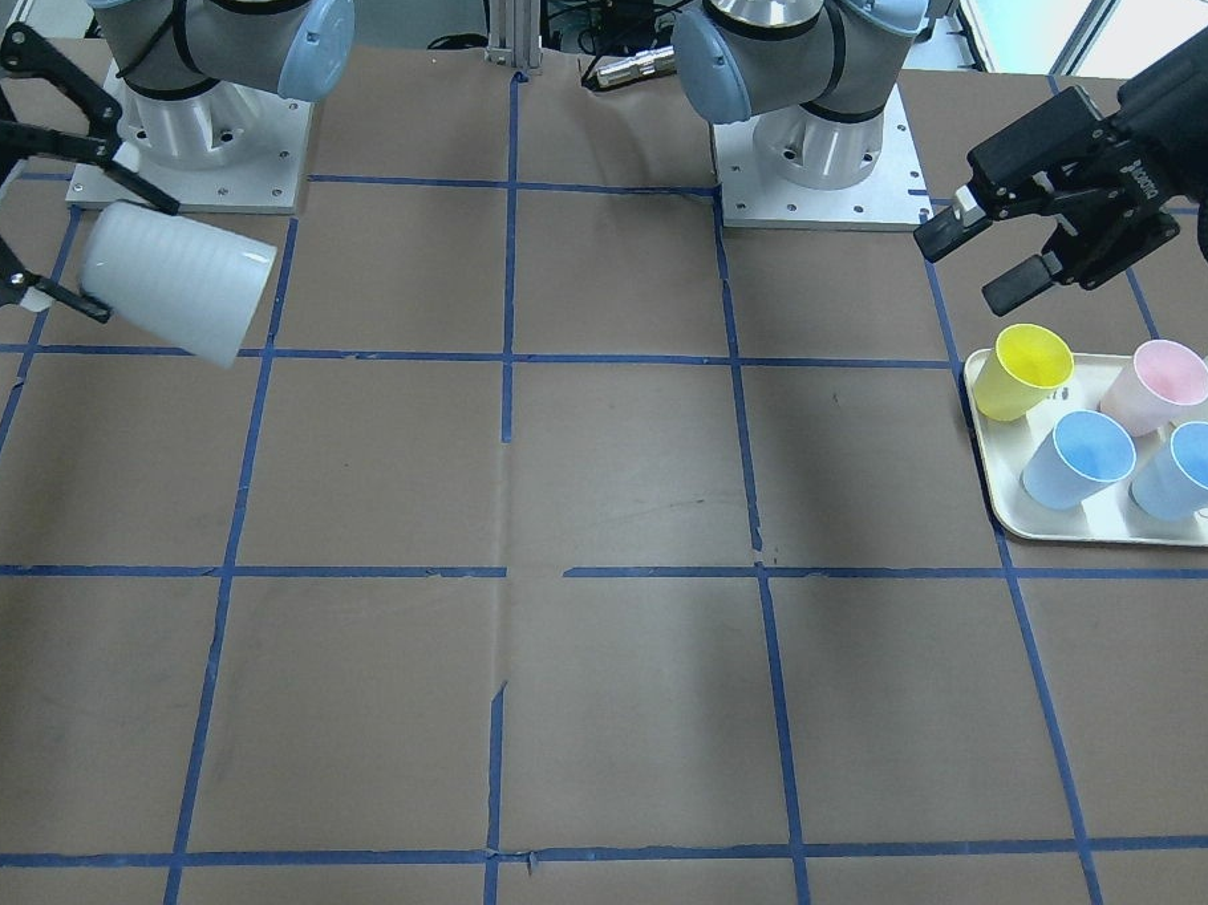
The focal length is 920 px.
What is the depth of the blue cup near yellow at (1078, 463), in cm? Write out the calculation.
True span ≈ 9.9 cm
Edge pixels: (1043, 504), (1113, 422)
Span in the image = √((1113 - 1043)² + (504 - 422)²) = 108 px
Depth = focal length × true span / span in the image = 920 × 9.9 / 108 = 84.3 cm
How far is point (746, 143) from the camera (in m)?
1.117
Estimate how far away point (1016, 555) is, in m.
0.881
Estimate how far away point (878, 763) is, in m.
0.781
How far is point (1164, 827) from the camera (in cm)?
77.0
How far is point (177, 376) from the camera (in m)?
0.940
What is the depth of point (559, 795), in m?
0.758
